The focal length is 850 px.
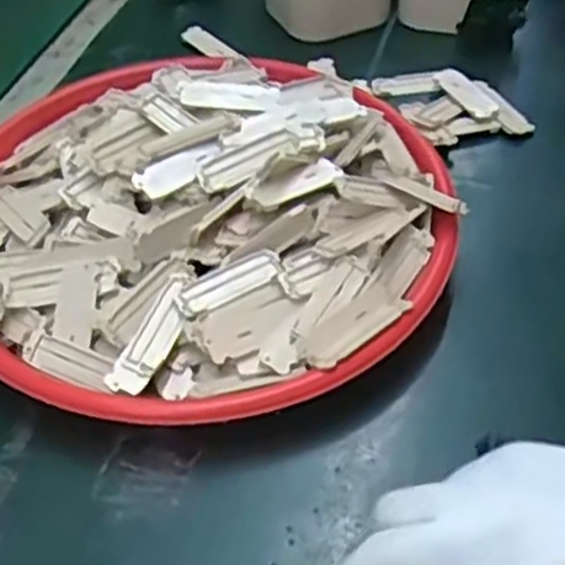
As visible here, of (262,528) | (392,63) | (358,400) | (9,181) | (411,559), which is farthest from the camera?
(392,63)

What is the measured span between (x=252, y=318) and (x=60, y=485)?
0.123 metres

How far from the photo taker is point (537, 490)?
0.319 meters

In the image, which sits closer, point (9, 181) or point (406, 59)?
point (9, 181)

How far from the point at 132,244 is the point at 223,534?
155 mm

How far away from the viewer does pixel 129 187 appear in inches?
17.91

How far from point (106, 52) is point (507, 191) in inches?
12.66

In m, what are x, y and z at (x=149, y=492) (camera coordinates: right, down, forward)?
(-0.062, 0.098, 0.391)

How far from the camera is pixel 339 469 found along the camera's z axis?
39.9 cm

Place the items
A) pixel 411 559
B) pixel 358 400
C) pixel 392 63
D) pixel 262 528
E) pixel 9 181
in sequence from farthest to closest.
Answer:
pixel 392 63
pixel 9 181
pixel 358 400
pixel 262 528
pixel 411 559

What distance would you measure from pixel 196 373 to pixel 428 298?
124 mm

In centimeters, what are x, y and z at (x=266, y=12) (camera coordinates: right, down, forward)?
(-1.3, -21.8, 69.0)

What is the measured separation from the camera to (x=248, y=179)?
450 mm

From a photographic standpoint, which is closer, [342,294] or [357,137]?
[342,294]

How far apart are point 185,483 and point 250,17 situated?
0.437 meters

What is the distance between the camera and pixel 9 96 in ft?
2.055

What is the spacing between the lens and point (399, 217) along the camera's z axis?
0.468 meters

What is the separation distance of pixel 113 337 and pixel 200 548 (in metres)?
0.113

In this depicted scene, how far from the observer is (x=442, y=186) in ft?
1.598

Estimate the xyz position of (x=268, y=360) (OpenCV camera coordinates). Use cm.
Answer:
(-0.7, 3.8, 41.7)

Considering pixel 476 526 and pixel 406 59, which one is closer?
pixel 476 526

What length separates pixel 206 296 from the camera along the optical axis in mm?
427

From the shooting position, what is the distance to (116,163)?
0.460 metres
